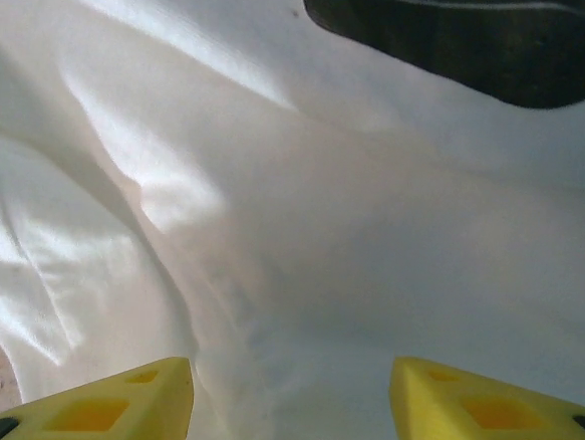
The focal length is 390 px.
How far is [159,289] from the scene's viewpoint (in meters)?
0.140

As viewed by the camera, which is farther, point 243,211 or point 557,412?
point 243,211

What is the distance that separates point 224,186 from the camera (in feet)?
0.457

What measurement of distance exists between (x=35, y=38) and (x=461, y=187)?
16.7 centimetres

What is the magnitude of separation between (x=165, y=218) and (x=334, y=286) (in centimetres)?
6.6

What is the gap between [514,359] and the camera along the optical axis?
14.1 centimetres

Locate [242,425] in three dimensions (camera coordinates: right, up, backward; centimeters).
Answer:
(-1.8, -7.5, -14.1)

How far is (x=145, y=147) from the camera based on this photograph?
14.2 centimetres

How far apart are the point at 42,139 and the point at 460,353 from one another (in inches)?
6.88

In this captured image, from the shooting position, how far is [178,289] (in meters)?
0.142

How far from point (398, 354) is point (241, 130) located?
9.8cm

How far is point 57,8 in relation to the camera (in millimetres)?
146

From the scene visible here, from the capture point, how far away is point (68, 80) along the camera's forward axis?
0.145 meters

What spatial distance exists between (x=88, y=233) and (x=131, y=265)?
0.021 meters

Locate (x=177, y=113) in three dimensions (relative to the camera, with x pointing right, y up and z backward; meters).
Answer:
(-0.041, 0.038, -0.141)

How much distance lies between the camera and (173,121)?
14.1 centimetres

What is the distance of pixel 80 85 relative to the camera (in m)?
0.144

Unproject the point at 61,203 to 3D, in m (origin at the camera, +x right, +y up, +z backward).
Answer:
(-0.087, 0.006, -0.146)

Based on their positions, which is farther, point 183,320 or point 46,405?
point 183,320

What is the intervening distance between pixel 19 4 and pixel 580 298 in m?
0.234
